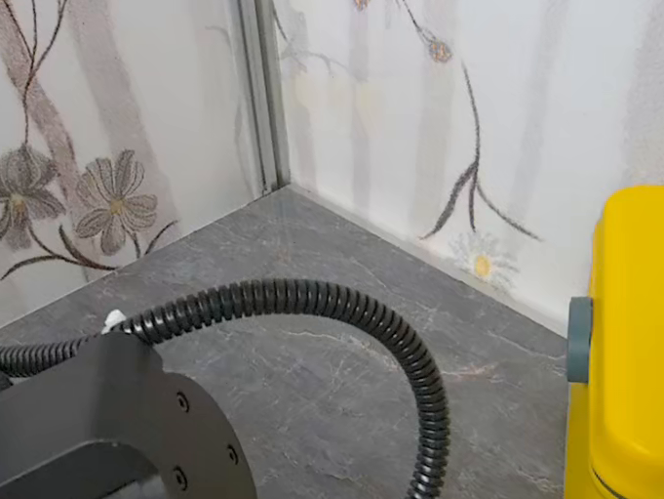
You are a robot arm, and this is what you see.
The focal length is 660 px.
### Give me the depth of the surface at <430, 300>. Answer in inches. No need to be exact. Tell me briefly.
The surface at <430, 300> is at a depth of 25 inches.

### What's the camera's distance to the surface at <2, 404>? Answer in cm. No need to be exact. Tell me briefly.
The camera sees the surface at <2, 404> at a depth of 17 centimetres.

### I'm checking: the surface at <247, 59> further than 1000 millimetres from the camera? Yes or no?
no

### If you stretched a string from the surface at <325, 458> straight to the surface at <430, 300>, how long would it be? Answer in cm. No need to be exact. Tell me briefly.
The distance separating the surface at <325, 458> and the surface at <430, 300> is roughly 20 centimetres.

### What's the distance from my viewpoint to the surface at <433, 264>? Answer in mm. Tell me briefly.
The camera sees the surface at <433, 264> at a depth of 695 millimetres.

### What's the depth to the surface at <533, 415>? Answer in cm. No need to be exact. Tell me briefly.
The camera is separated from the surface at <533, 415> by 51 centimetres.

